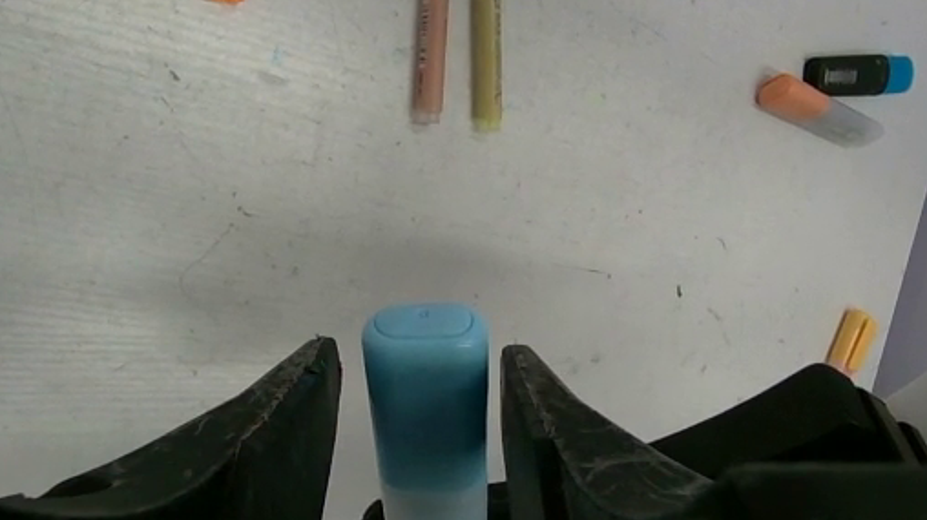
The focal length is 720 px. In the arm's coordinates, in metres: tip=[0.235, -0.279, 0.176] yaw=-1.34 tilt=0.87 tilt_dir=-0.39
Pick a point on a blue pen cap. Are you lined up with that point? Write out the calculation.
Blue pen cap: pixel (426, 353)
Where the gripper would land if lowered vertically: (416, 359)
Error right in the picture ≈ -0.010 m
Error up in the picture ≈ 0.007 m
Picture right, in the arm's axes = (cos(yaw), sin(yaw)) = (cos(-1.34), sin(-1.34)) = (0.229, -0.973)
Picture up, in the arm's axes = (-sin(yaw), cos(yaw)) = (0.973, 0.229)
Move = error right × picture right + error up × picture up = -0.010 × (0.229, -0.973) + 0.007 × (0.973, 0.229) = (0.005, 0.011) m
New position = tip + move = (0.235, -0.279) + (0.005, 0.011) = (0.240, -0.268) m
Distance to move = √(0.005² + 0.011²) = 0.012 m
Lined up (within 0.02 m)? 0.012 < 0.02, so yes
